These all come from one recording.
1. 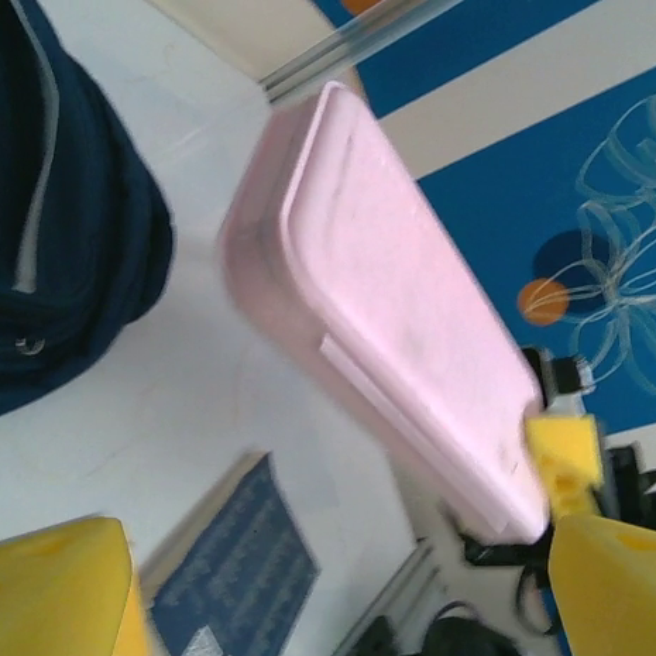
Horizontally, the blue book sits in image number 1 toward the left.
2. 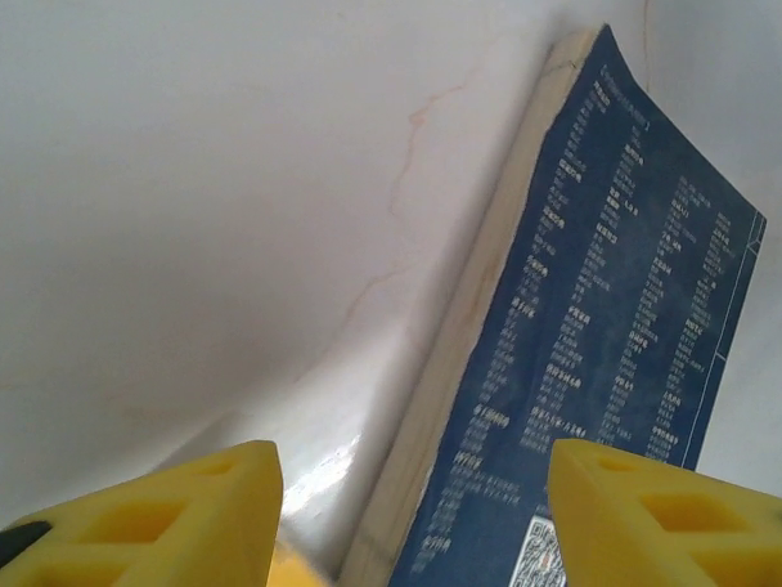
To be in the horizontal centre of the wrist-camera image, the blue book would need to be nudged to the left.
